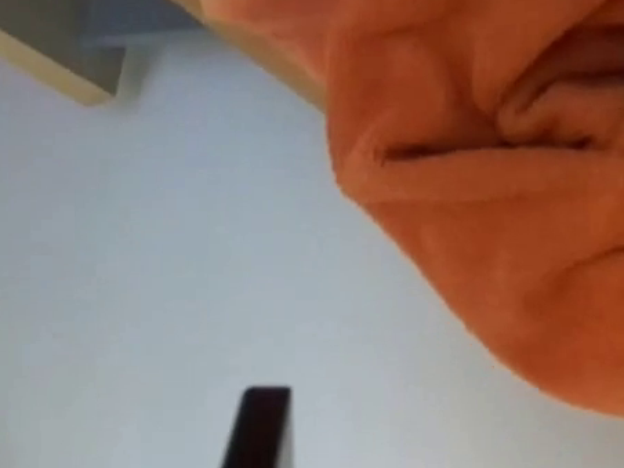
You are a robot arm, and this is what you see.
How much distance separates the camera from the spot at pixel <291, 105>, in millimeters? 648 millimeters.
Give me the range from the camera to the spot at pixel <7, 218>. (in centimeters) 74.3 centimeters.
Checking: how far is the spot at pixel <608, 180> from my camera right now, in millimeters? 261 millimeters.
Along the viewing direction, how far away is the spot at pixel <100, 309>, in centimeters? 68.6 centimeters.
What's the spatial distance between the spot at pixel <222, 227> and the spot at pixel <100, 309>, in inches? 4.2 inches.
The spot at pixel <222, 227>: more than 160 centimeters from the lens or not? No.
